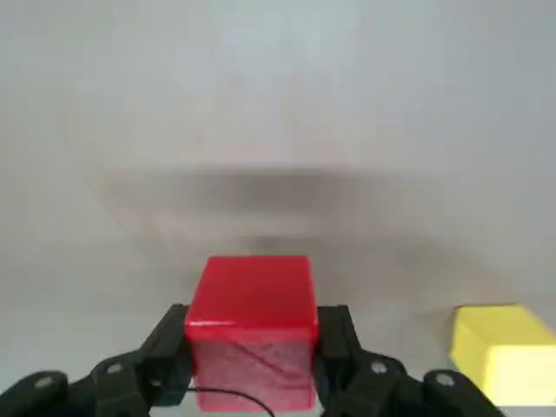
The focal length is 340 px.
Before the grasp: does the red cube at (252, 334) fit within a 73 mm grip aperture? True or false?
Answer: true
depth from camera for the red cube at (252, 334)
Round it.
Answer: Roughly 11 cm.
